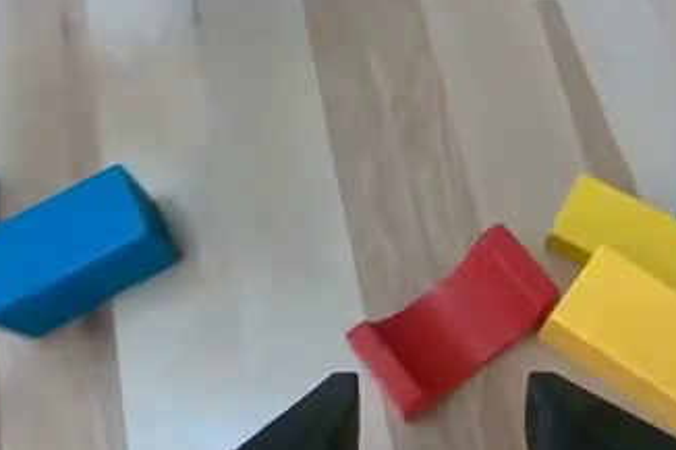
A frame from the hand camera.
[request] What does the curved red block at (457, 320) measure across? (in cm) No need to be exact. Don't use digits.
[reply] three centimetres
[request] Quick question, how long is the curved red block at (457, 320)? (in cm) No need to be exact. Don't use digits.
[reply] six centimetres
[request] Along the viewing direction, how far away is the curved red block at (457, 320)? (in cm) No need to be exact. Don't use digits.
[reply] twenty-two centimetres
